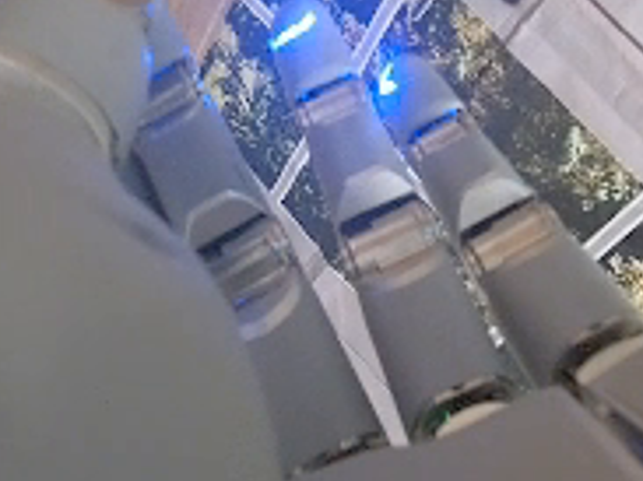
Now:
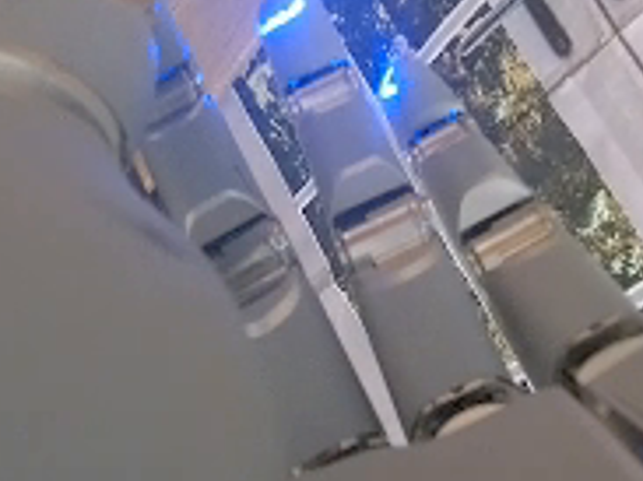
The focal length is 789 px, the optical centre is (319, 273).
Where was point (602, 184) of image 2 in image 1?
[574, 120]
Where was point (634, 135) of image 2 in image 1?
[596, 67]
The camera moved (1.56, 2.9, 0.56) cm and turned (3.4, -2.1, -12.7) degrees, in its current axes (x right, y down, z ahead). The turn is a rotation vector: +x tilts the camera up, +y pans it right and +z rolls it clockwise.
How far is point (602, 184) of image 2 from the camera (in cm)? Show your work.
Same point in image 1: (574, 120)
Lens distortion: small, but non-square pixels can throw off triangulation
Estimated depth ≈ 46.5 cm
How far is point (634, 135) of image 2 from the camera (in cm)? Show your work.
Same point in image 1: (596, 67)
Lens distortion: small, but non-square pixels can throw off triangulation
Estimated depth ≈ 44.7 cm
